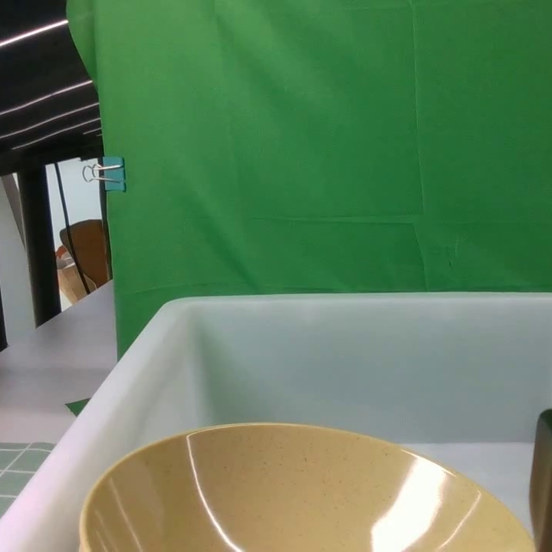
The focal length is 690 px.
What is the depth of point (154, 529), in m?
0.382
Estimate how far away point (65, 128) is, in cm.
97.5
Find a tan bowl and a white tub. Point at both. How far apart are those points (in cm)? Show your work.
Tan bowl: at (249, 487), depth: about 42.7 cm
White tub: at (433, 370), depth: about 66.8 cm
Gap across the image: about 15.4 cm
Depth gap = 66.8 - 42.7 = 24.1 cm
Distance = sqrt(gap across the image^2 + depth gap^2) = sqrt(15.4^2 + 24.1^2) = 28.6 cm
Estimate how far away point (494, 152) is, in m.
0.649
